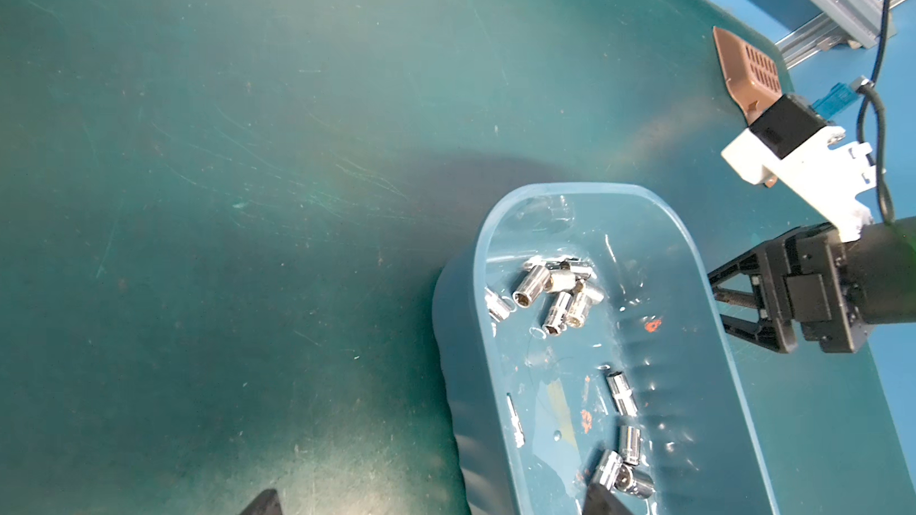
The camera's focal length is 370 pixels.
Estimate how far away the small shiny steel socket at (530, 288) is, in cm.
21.7
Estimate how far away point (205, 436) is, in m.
0.143
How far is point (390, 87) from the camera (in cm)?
21.6
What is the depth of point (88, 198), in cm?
14.2
